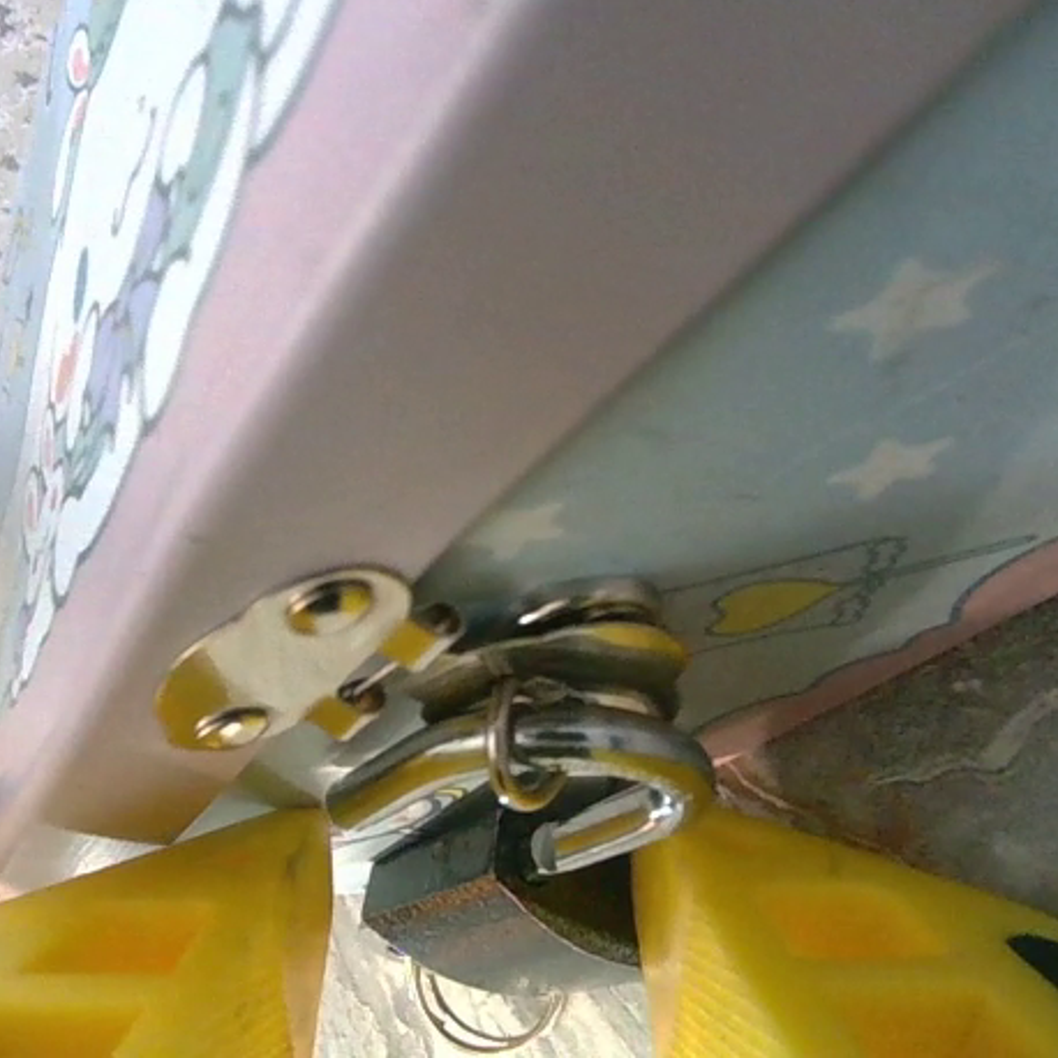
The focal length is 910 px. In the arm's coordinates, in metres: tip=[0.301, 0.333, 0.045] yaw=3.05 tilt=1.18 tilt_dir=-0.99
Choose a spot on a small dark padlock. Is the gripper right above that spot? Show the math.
Small dark padlock: pixel (495, 920)
Where the gripper would land: (484, 846)
Gap right in the image: about 0.002 m
Gap up in the image: about -0.007 m
Image right, in the arm's axes = (cos(yaw), sin(yaw)) = (cos(3.05), sin(3.05)) = (-0.996, 0.091)
Image up, in the arm's axes = (-sin(yaw), cos(yaw)) = (-0.091, -0.996)
Move = gap right * image right + gap up * image up = 0.002 * (-0.996, 0.091) + (-0.007) * (-0.091, -0.996) = (-0.001, 0.007) m
Goal = tip + move = (0.301, 0.333) + (-0.001, 0.007) = (0.300, 0.340) m
Distance to move = sqrt((-0.001)^2 + 0.007^2) = 0.007 m
Lined up (within 0.02 m)? 0.007 < 0.02, so yes
